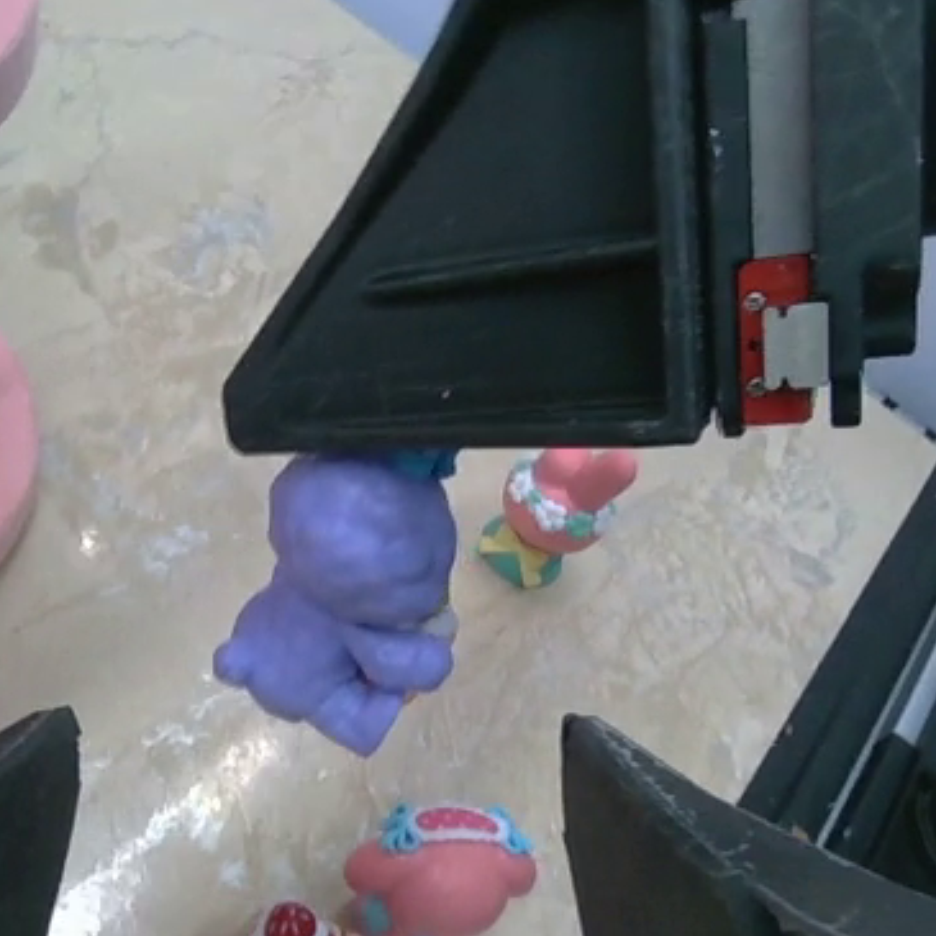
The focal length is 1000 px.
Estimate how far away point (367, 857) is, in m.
0.293
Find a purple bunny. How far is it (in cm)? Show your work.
Position in the image: (347, 634)
Endpoints: (275, 574), (450, 633)
Size in pixels = √((450 - 275)² + (633 - 574)²) = 185 px
Real size ≈ 3.4 cm
Distance from the camera = focal length · real size / size in pixels = 1000 · 3.4 / 185 = 18.4 cm
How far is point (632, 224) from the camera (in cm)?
13.0
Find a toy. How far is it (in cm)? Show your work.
Position in the image: (434, 880)
Endpoints: (385, 821), (484, 933)
Size in pixels = √((484 - 385)² + (933 - 821)²) = 149 px
Real size ≈ 4.3 cm
Distance from the camera = focal length · real size / size in pixels = 1000 · 4.3 / 149 = 28.9 cm
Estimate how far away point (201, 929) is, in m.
0.310
